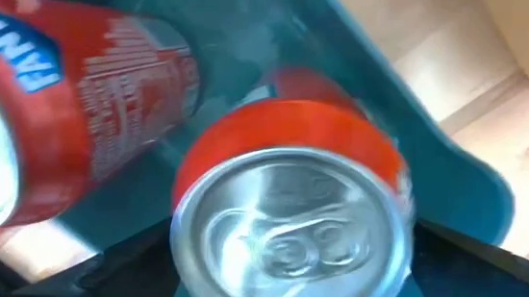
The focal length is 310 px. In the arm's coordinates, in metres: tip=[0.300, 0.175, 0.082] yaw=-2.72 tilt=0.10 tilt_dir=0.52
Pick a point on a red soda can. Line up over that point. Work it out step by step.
Red soda can: at (293, 236)
Where the gripper would land: (297, 227)
Error right in the picture ≈ -0.001 m
Error up in the picture ≈ 0.015 m, ignoring height (the point only appears below the landing spot because of the viewpoint)
Picture right, in the arm's axes = (cos(yaw), sin(yaw)) = (cos(-2.72), sin(-2.72)) = (-0.912, -0.409)
Picture up, in the arm's axes = (-sin(yaw), cos(yaw)) = (0.409, -0.912)
Move = error right × picture right + error up × picture up = -0.001 × (-0.912, -0.409) + 0.015 × (0.409, -0.912) = (0.007, -0.013) m
Goal = tip + move = (0.300, 0.175) + (0.007, -0.013) = (0.307, 0.162) m
Length of the move = √(0.007² + (-0.013)²) = 0.015 m
Lined up before the move (within 0.02 m)? 0.015 < 0.02, so yes
